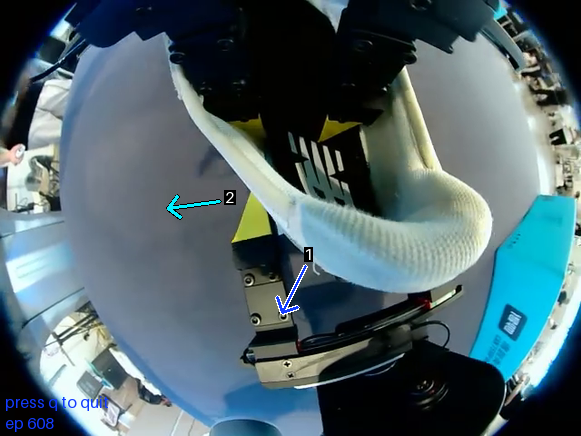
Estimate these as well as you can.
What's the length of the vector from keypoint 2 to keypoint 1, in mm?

133

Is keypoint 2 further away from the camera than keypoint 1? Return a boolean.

True

